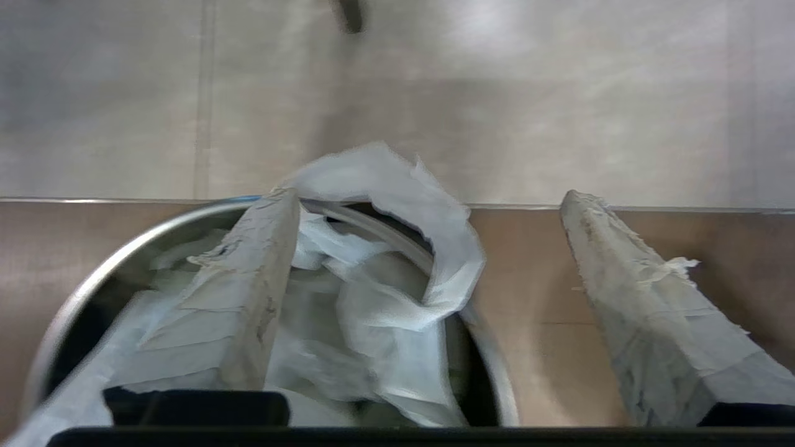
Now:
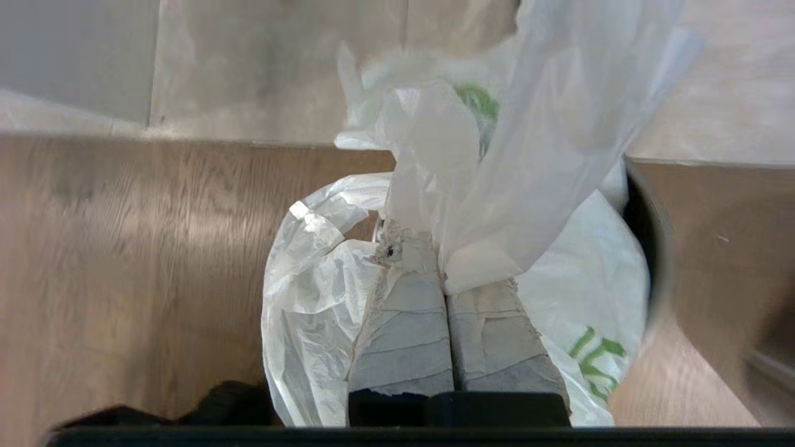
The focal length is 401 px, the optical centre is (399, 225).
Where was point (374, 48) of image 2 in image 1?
[168, 72]
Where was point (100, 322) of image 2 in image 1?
out of view
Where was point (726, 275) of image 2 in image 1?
[588, 330]
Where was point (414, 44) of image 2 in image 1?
[221, 68]
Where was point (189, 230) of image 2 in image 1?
out of view
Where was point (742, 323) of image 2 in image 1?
[607, 380]
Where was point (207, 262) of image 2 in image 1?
out of view
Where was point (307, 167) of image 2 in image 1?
[83, 230]
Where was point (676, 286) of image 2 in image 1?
[540, 347]
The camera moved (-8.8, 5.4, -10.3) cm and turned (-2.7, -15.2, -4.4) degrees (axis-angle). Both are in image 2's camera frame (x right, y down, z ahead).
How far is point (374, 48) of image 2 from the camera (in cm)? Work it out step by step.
Match in image 1: (168, 72)
Lens distortion: small
Corrected for the turn = (168, 72) rotated by (2.7, 15.2, 4.4) degrees = (302, 55)
Parallax in x = 302 - 374 = -72 px
Pixels from centre = 302 - 399 = -97 px
Depth = (focal length * move right - pixels from centre * move ahead) / parallax = (401 * (-8.8) - (-97) * (-10.3)) / (-72) = (-3528.8 - 999.1) / (-72) = -4527.9 / (-72) = 62.9 cm
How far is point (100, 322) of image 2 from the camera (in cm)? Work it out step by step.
Match in image 1: out of view, so can't triangulate
Depth ≈ 81.0 cm
